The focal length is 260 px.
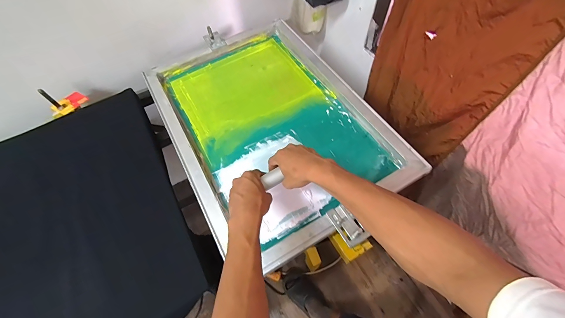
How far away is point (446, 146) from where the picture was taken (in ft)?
2.513

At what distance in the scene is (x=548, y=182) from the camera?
1.690 feet

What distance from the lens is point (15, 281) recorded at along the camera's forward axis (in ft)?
1.670

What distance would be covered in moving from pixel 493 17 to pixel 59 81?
1186 mm

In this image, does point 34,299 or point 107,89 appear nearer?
point 34,299

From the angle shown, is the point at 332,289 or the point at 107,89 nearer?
the point at 107,89

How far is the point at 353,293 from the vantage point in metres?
1.246

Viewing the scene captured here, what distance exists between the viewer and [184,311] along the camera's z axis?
56.0 cm

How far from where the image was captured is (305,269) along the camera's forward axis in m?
1.300

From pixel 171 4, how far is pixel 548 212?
106.5cm

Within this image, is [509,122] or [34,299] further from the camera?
[509,122]

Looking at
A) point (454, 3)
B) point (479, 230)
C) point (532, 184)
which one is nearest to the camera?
point (532, 184)

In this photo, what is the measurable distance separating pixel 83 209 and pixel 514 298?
76.6 centimetres

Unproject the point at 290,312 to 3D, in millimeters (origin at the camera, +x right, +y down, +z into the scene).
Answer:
(38, 699, 1205)

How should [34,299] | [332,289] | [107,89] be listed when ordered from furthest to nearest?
[332,289]
[107,89]
[34,299]

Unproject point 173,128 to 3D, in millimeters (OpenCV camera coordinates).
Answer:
(-275, -77, 667)

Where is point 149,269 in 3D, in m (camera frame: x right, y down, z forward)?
(-0.280, 0.233, 0.558)

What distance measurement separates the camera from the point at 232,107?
2.370 ft

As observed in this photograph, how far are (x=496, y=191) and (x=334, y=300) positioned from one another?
89.3 centimetres

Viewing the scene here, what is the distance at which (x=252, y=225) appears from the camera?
378 millimetres

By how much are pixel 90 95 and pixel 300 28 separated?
80.2 cm

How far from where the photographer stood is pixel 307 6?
38.20 inches

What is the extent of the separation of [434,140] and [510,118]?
231 millimetres
